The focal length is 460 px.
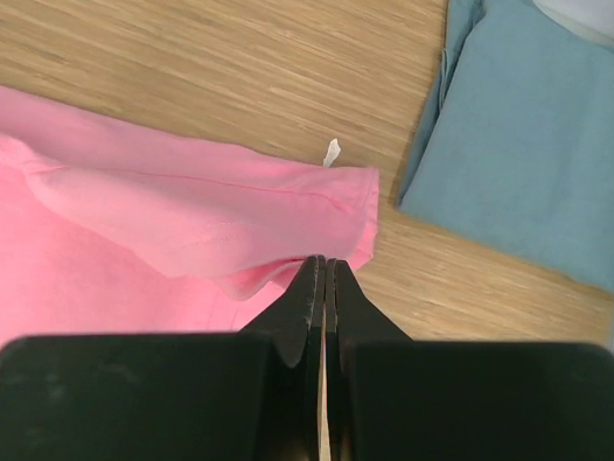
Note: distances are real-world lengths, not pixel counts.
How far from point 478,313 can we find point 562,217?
0.108 m

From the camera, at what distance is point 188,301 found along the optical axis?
0.346 meters

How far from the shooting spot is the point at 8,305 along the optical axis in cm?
34.1

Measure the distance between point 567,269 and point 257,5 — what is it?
0.346m

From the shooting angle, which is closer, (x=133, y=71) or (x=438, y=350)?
(x=438, y=350)

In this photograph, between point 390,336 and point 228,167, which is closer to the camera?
point 390,336

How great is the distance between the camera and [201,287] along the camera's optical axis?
34.7 cm

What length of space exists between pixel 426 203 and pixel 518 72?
0.477 ft

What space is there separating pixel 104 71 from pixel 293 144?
6.20 inches

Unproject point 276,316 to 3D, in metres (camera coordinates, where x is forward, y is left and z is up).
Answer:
(0.095, 0.006, -0.018)

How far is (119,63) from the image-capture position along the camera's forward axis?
1.189ft

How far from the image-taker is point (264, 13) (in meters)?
0.381

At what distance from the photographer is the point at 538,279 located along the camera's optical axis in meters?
0.404

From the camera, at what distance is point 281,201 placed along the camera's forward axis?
0.344m

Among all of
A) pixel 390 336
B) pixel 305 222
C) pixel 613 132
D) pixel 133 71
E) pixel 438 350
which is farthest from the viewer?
pixel 613 132

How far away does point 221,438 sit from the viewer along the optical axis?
0.104 ft

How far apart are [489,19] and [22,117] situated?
0.377m

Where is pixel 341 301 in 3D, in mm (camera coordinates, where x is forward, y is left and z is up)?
(103, -8, -16)

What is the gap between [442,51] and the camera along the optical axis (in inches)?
15.38

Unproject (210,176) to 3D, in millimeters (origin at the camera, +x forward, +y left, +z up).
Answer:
(343, 71, 40)

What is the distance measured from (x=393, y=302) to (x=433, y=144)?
135 millimetres

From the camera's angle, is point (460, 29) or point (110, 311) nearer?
point (110, 311)

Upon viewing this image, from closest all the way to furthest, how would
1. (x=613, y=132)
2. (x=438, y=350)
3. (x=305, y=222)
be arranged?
(x=438, y=350) → (x=305, y=222) → (x=613, y=132)
